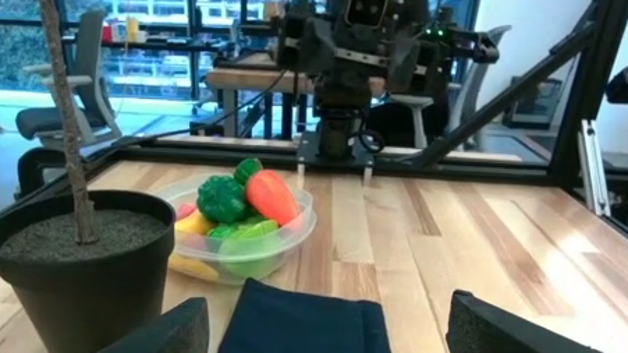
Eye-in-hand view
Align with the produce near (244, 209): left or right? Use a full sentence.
To line up with the produce near (244, 209), the gripper must shift left.
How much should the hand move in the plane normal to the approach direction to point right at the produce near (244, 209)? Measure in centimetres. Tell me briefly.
Move the gripper 5.0 centimetres left and 7.4 centimetres down.
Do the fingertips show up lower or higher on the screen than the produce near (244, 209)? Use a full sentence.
In the photo, the fingertips appear lower than the produce near (244, 209).
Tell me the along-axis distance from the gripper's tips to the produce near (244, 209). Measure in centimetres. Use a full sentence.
The produce near (244, 209) lies ahead of the gripper tips, along the gripper axis, by 33.7 centimetres.
